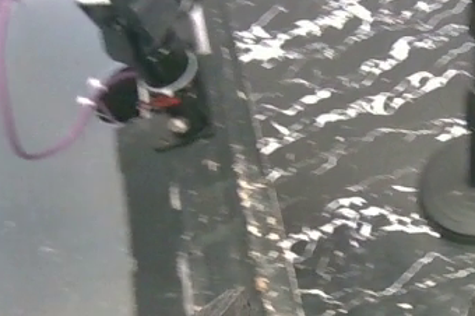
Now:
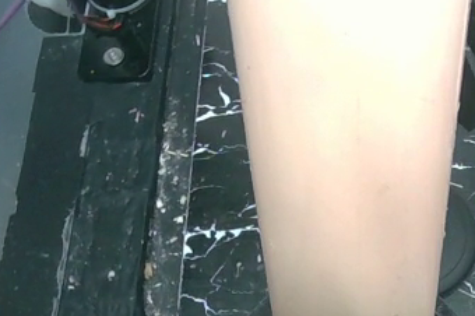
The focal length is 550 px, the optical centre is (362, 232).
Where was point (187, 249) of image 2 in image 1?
[293, 255]
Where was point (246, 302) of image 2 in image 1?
[355, 281]
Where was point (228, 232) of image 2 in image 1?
[322, 231]
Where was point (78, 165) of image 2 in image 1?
[175, 216]
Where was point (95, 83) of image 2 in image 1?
[169, 150]
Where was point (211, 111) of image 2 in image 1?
[274, 142]
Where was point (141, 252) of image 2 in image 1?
[250, 271]
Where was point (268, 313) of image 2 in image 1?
on the gripper
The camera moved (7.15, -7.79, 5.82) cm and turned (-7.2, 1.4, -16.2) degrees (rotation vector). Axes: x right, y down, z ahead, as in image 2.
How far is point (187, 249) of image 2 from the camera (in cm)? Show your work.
Match in image 1: (293, 255)
Lens distortion: small
With the camera's turn undone = (293, 255) rotated by (7.2, -1.4, 16.2) degrees = (285, 164)
Disparity in x = 285 − 187 = 98 px
Pixels from centre = 285 − 362 = -77 px
Depth = (focal length × move right − pixels from centre × move ahead) / disparity = (550 × 7.15 − (-77) × 5.82) / 98 = (3932.5 − (-448.14)) / 98 = 4380.64 / 98 = 44.7 cm
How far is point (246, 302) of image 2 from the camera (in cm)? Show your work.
Match in image 1: (355, 281)
Lens distortion: small
With the camera's turn undone = (355, 281) rotated by (7.2, -1.4, 16.2) degrees = (338, 207)
Disparity in y = 207 − 302 = -95 px
Pixels from centre = 207 − 232 = -25 px
Depth = (focal length × move down − pixels from centre × move ahead) / disparity = (550 × (-7.79) − (-25) × 5.82) / (-95) = (-4284.5 − (-145.5)) / (-95) = -4139 / (-95) = 43.6 cm
